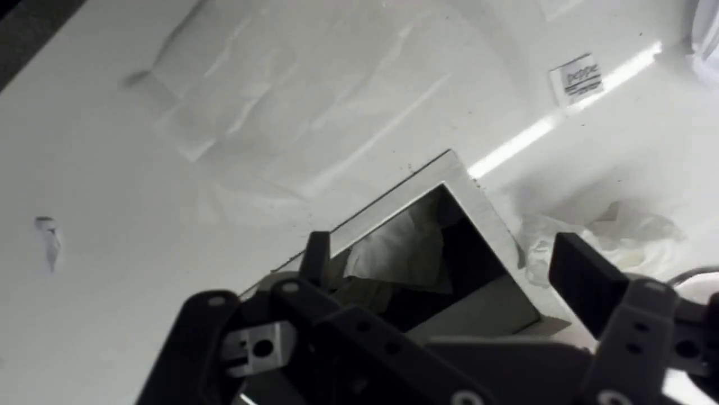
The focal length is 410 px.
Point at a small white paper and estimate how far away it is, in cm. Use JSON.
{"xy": [575, 77], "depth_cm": 26.2}
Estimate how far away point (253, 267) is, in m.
0.31
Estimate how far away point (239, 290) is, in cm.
32.2
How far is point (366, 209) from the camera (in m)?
0.30
